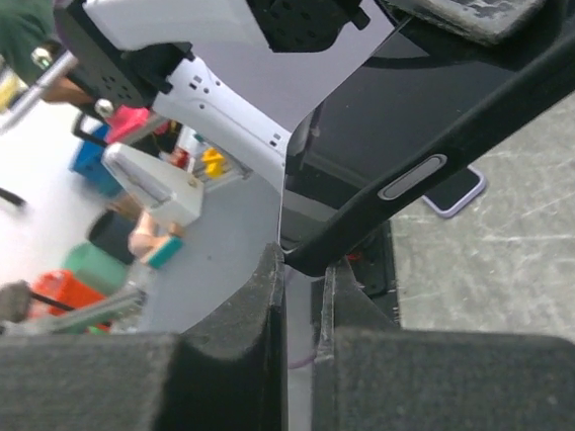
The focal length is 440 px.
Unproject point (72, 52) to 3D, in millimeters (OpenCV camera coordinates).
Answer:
(-203, -156, 432)

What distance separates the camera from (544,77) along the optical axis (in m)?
0.08

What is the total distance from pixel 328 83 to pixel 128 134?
0.84 metres

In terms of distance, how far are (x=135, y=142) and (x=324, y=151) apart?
1372 mm

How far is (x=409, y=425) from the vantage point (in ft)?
0.10

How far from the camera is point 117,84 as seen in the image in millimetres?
449

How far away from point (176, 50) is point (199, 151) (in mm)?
640

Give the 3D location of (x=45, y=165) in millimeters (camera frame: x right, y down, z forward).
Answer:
(-1454, -306, 2780)

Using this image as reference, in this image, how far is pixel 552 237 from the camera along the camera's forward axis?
0.46 m

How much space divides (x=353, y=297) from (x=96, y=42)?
15.52 inches

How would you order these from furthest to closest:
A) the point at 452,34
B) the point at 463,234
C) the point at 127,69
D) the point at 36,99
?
the point at 36,99, the point at 463,234, the point at 127,69, the point at 452,34

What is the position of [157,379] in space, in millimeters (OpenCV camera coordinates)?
(-9, 12, 34)

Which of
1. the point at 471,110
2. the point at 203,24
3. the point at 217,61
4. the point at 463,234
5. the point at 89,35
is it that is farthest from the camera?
the point at 217,61

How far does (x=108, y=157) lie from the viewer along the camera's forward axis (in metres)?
0.84

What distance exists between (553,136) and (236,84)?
1.692 feet

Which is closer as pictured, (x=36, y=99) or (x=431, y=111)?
(x=431, y=111)

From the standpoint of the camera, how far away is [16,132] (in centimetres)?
273.4

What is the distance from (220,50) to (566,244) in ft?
1.92

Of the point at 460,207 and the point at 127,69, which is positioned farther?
the point at 460,207

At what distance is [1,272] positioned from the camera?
96.73 inches

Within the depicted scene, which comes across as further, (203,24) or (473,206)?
(473,206)

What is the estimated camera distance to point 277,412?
0.07 metres

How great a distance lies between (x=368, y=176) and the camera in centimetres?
11.0
